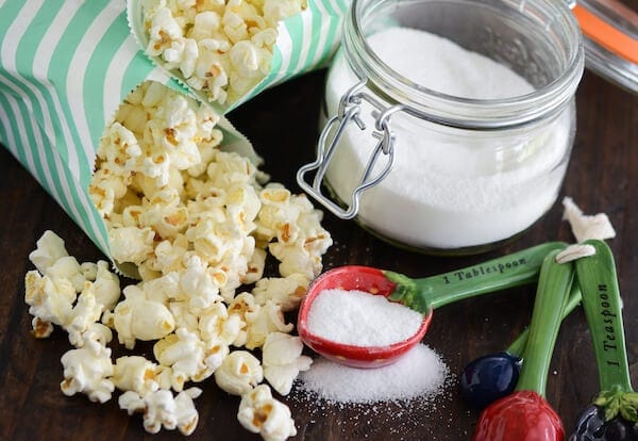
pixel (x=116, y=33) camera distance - 25.4 inches
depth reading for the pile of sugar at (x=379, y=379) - 25.5 inches
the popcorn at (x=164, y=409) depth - 24.2 inches
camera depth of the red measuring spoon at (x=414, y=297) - 26.0 inches
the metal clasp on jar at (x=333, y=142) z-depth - 25.5 inches
